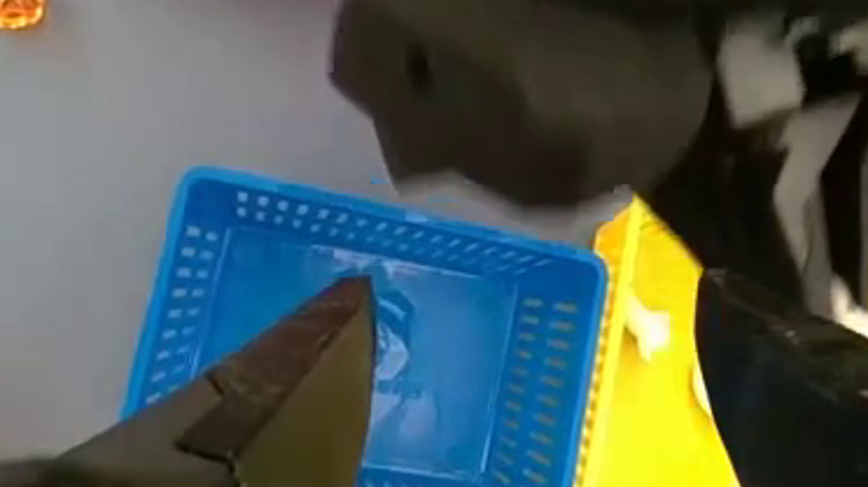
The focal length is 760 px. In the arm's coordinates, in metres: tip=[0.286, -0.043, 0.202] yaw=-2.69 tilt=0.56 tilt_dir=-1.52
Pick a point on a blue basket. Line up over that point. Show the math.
Blue basket: pixel (222, 299)
Where the gripper would land: (365, 310)
Gap right in the image: about -0.056 m
Gap up in the image: about 0.005 m
Image right, in the arm's axes = (cos(yaw), sin(yaw)) = (cos(-2.69), sin(-2.69)) = (-0.900, -0.436)
Image up, in the arm's axes = (-sin(yaw), cos(yaw)) = (0.436, -0.900)
Move = gap right * image right + gap up * image up = -0.056 * (-0.900, -0.436) + 0.005 * (0.436, -0.900) = (0.053, 0.020) m
Goal = tip + move = (0.286, -0.043) + (0.053, 0.020) = (0.339, -0.023) m
Length of the move = sqrt(0.053^2 + 0.020^2) = 0.057 m
Lined up already (within 0.02 m)? 0.057 >= 0.02, so no
